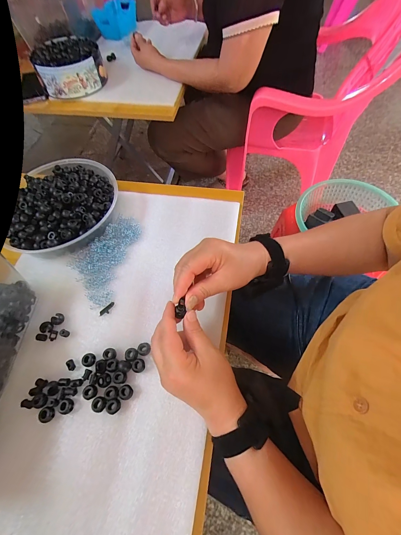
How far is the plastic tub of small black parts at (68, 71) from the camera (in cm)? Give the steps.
Edge pixels: (33, 67), (104, 67)
Actual size ≈ 20.0 cm
Size in the image = 104 − 33 = 71 px
Focal length ≈ 250 px
Distance = focal length × actual size ÷ size in the image = 250 × 20.0 ÷ 71 = 70.4 cm
